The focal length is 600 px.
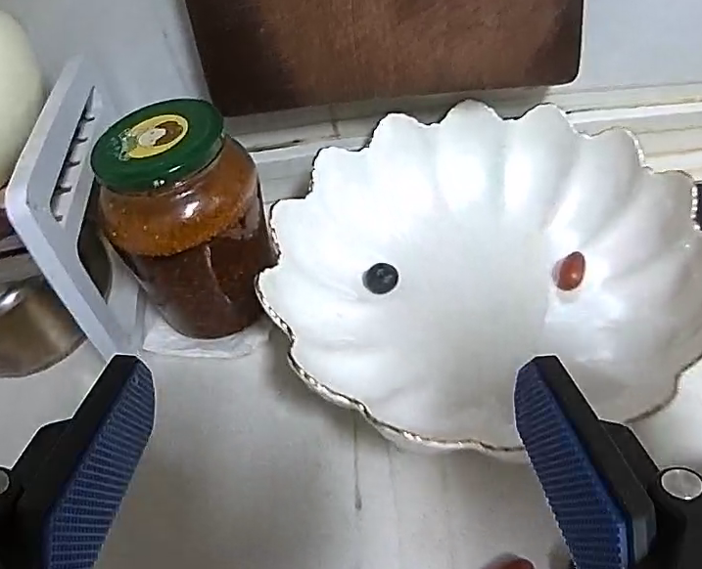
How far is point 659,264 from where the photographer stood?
36.2 cm

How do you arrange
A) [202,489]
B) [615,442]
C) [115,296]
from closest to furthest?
[615,442], [202,489], [115,296]

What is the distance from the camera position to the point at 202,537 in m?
0.315

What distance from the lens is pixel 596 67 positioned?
1.403 ft

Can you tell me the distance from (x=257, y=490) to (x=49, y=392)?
17.8 cm

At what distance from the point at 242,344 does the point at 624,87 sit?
14.26 inches

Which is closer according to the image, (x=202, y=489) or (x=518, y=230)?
(x=202, y=489)

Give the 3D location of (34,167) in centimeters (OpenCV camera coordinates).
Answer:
(-16.7, -5.8, 28.2)

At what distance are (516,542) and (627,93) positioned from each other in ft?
1.180

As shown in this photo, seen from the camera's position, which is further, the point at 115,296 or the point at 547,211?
the point at 547,211

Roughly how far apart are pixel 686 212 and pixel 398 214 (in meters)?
0.204

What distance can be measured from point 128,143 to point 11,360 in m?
0.193

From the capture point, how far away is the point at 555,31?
14.47 inches

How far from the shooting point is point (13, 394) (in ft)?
1.298

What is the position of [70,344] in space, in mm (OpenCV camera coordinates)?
(-206, 49, 412)

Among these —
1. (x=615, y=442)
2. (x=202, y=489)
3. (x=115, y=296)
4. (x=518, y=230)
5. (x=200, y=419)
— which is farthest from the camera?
(x=518, y=230)

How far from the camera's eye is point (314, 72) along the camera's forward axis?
39.3 cm

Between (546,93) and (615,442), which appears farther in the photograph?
(546,93)

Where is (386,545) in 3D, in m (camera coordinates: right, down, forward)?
(0.019, 0.140, 0.301)

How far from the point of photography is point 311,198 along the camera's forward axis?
0.402 metres

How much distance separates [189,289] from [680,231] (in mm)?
316

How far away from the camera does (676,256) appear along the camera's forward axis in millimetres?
350

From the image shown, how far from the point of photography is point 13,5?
36.4cm
